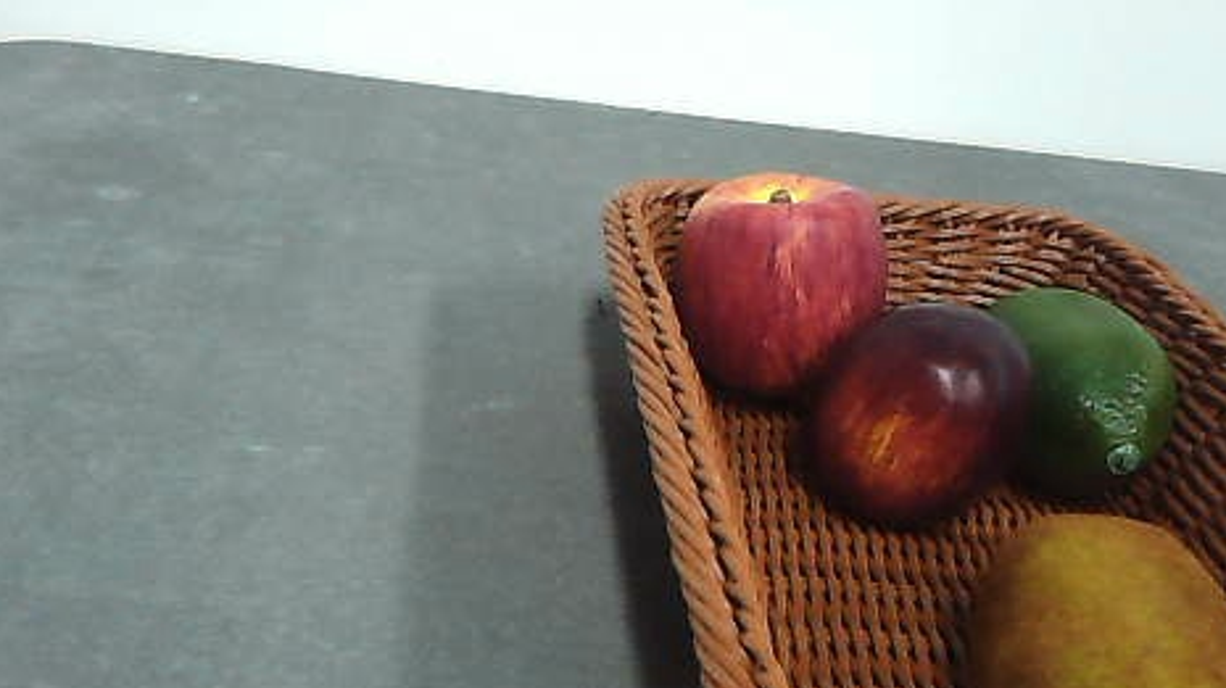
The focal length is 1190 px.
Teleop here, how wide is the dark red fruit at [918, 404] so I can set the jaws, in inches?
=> My estimate is 2.2 inches.
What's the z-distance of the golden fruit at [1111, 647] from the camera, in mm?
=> Maybe 252 millimetres.
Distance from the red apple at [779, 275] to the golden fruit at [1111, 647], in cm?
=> 15.7 centimetres or so.
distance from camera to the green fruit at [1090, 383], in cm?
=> 35.2 centimetres.
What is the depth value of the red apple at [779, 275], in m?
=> I'd say 0.367 metres.
